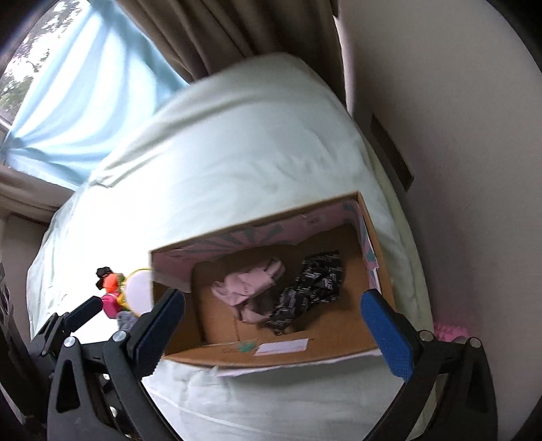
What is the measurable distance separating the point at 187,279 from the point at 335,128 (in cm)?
35.9

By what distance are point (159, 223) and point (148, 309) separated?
0.186 metres

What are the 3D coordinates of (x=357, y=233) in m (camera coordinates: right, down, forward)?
(0.112, 0.004, 0.261)

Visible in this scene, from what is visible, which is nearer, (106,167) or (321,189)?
(321,189)

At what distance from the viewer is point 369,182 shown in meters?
0.281

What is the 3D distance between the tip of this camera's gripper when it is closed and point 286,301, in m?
0.138

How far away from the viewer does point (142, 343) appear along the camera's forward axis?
2.45 inches

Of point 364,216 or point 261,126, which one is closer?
point 364,216

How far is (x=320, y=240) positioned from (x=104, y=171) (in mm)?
736

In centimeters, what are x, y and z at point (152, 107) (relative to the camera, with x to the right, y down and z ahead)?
(-52.0, -53.5, 68.3)

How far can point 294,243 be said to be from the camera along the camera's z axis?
291 millimetres

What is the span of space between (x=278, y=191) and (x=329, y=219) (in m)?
0.112

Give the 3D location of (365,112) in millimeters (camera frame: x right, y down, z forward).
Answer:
(295, -374, 537)

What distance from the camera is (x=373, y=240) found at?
18.5cm

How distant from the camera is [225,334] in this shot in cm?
30.2

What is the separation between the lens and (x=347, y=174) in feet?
0.974

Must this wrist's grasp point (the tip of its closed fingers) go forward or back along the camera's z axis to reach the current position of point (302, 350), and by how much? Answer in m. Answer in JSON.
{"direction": "forward", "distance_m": 0.072}

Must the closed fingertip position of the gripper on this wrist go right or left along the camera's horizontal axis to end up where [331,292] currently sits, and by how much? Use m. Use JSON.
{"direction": "right", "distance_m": 0.070}

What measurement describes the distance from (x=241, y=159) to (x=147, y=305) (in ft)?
1.094

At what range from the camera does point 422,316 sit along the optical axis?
0.223 metres

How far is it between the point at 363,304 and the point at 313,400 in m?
0.251

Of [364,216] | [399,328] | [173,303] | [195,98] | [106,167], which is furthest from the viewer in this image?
[106,167]

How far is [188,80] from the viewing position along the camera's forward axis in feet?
1.648

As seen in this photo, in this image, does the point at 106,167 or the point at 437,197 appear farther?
the point at 106,167

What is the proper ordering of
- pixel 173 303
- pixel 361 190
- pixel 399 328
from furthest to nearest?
1. pixel 361 190
2. pixel 173 303
3. pixel 399 328

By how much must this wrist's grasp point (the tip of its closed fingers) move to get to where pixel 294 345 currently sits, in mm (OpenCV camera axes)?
(25, 99, 90)

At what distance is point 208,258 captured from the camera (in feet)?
1.038
